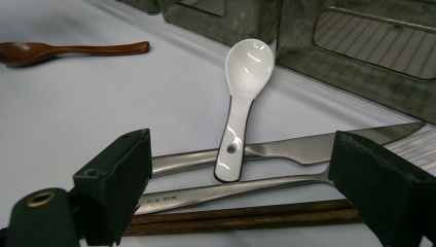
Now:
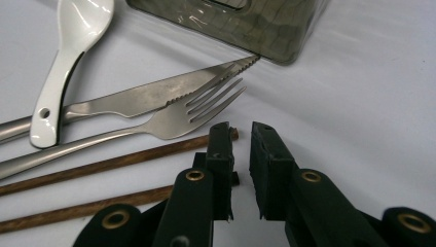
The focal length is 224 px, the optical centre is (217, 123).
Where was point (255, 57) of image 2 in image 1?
[420, 123]
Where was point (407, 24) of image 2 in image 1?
out of view
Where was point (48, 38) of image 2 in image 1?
[208, 84]
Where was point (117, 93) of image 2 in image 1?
[288, 139]
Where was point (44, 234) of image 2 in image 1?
out of view
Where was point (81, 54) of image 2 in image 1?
[252, 101]
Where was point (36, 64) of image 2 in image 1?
[201, 104]
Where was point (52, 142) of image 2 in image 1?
[236, 177]
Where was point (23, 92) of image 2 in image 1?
[193, 127]
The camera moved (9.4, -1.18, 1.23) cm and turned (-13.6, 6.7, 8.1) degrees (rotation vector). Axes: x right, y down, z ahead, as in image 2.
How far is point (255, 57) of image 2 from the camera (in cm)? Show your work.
Match in image 1: (420, 123)
Lens distortion: small
Corrected for the turn = (420, 123) rotated by (13.6, -6.7, -8.1) degrees = (378, 46)
Shift in x = 378 − 255 = 123 px
Pixels from centre = 378 − 217 = 161 px
Depth = (focal length × move right − pixels from centre × move ahead) / shift = (224 × 9.4 − 161 × 1.23) / 123 = (2105.6 − 198.03) / 123 = 1907.57 / 123 = 15.5 cm
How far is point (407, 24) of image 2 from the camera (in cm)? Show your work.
Match in image 1: out of view, so can't triangulate
Depth by eye ≈ 15.9 cm
